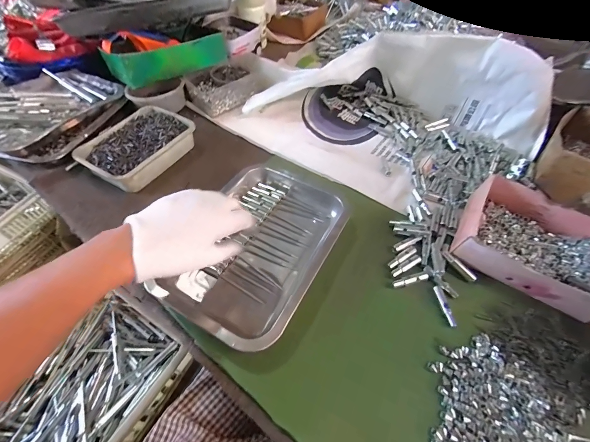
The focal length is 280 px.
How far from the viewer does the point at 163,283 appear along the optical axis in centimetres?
35.4

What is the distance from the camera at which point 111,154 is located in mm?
475

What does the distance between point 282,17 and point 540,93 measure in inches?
26.02

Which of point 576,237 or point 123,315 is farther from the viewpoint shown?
point 123,315

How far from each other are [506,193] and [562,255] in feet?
0.355

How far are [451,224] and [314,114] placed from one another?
1.135ft

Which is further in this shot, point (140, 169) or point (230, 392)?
point (140, 169)

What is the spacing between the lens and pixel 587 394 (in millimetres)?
303

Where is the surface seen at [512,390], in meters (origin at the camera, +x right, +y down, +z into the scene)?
(0.232, 0.181, 0.304)

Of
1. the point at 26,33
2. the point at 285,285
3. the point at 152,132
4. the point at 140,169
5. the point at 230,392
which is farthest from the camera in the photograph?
the point at 26,33

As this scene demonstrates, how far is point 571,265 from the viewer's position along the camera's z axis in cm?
37.8

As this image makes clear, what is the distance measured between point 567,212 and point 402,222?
217 mm

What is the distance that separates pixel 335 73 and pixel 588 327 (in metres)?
0.523

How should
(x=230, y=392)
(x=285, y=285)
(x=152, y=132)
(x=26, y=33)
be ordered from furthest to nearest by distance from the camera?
1. (x=26, y=33)
2. (x=152, y=132)
3. (x=285, y=285)
4. (x=230, y=392)

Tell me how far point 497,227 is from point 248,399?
40.8 cm

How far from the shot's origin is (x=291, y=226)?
1.423 ft

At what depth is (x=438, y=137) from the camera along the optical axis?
0.554 m

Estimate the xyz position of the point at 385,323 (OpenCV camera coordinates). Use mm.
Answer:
(115, 130, 360)

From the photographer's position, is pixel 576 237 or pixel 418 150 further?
pixel 418 150

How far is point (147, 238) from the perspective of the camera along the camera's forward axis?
0.834 ft

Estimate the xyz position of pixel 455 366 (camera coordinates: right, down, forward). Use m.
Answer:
(0.182, 0.165, 0.322)

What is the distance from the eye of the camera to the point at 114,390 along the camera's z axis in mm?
614

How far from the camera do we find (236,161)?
1.721 ft
